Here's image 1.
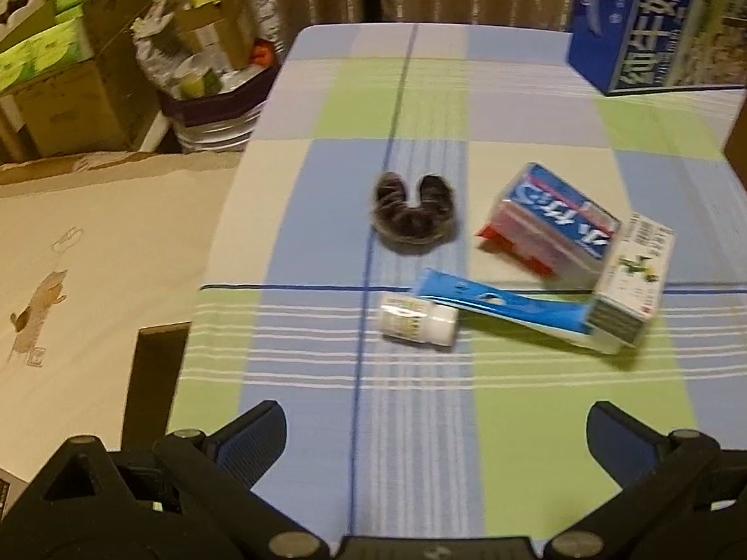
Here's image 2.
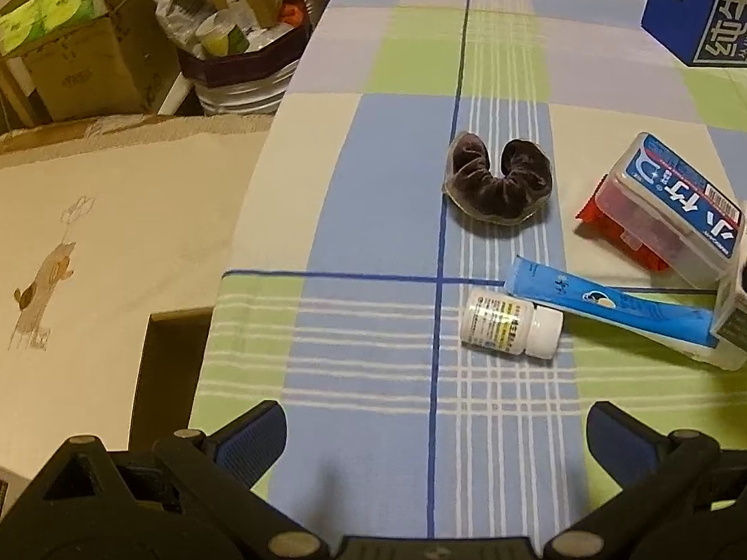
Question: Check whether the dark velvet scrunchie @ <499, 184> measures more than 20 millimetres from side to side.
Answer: Yep.

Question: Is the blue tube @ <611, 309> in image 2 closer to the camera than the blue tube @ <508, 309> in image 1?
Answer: Yep.

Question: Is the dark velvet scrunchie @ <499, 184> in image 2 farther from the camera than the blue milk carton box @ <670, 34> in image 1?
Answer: Nope.

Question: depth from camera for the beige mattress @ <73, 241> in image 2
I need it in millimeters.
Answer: 628 millimetres.

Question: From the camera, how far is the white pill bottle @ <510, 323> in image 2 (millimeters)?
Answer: 226 millimetres.

